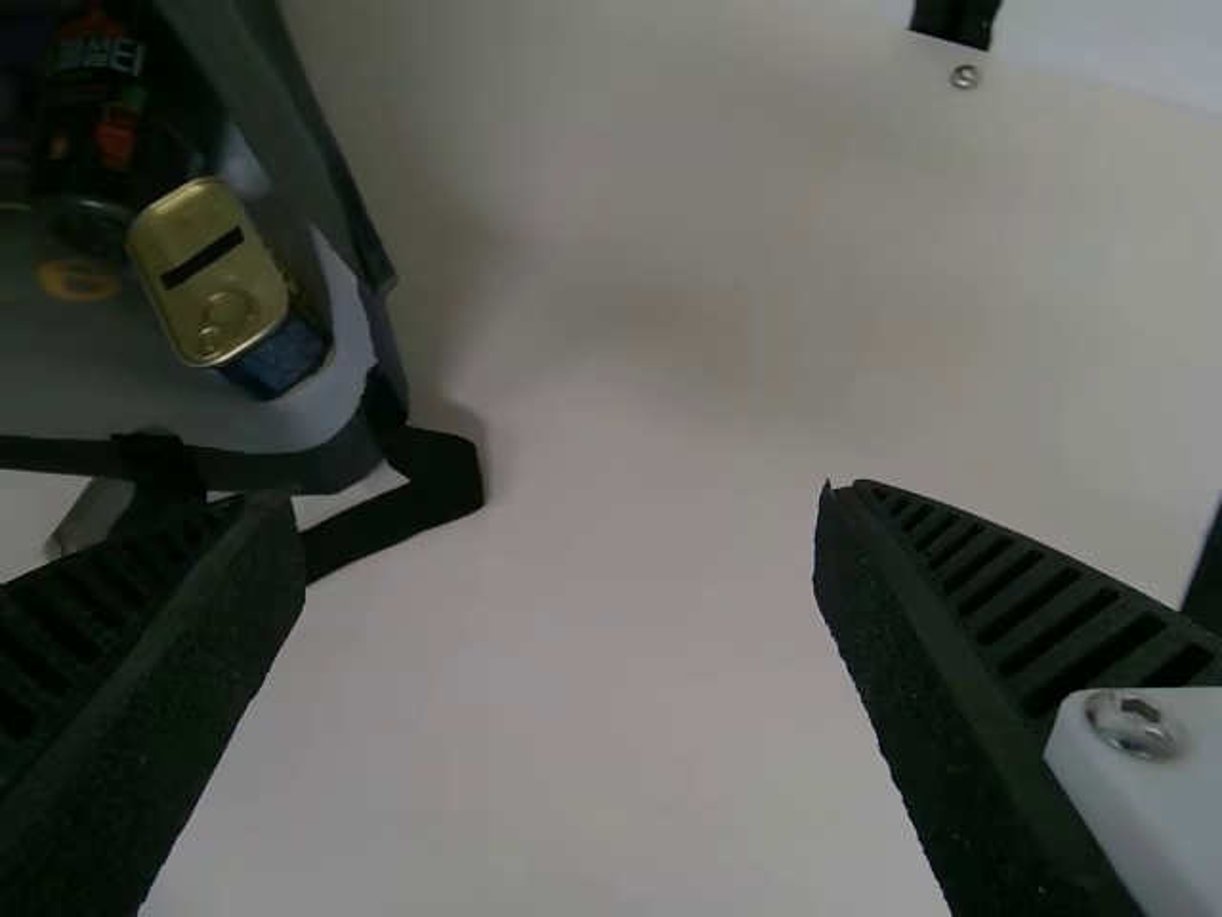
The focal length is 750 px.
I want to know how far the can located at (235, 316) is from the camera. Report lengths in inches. 12.9 inches
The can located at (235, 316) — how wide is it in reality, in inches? 2.3 inches
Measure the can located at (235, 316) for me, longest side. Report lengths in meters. 0.108 meters
